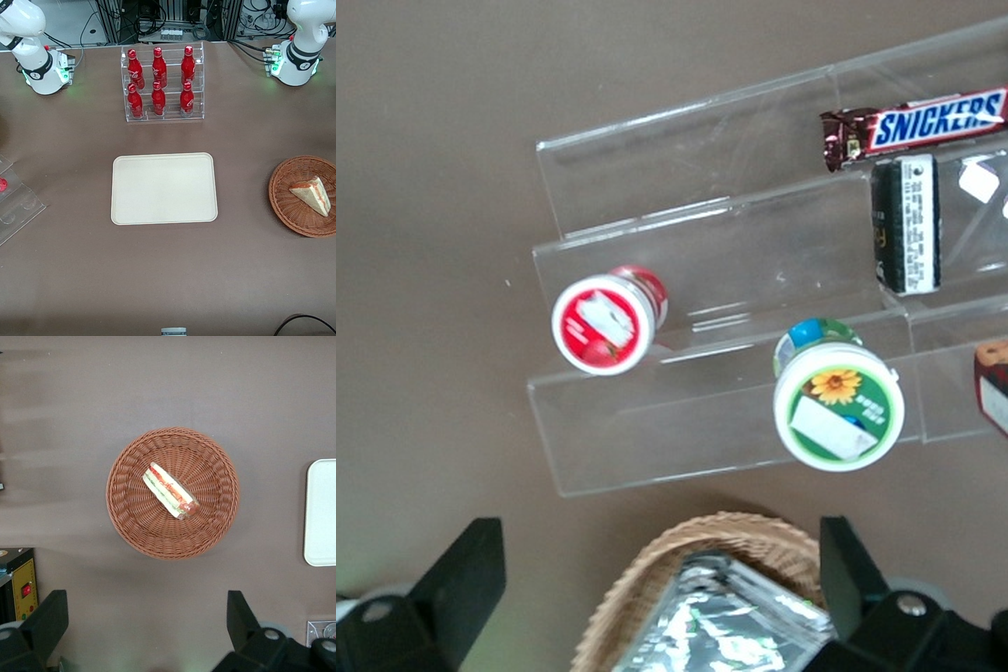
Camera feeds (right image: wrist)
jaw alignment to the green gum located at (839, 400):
69 millimetres to the right; 16 millimetres up
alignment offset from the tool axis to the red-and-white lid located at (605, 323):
42 millimetres to the left; 42 millimetres up
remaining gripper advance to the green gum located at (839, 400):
77 millimetres
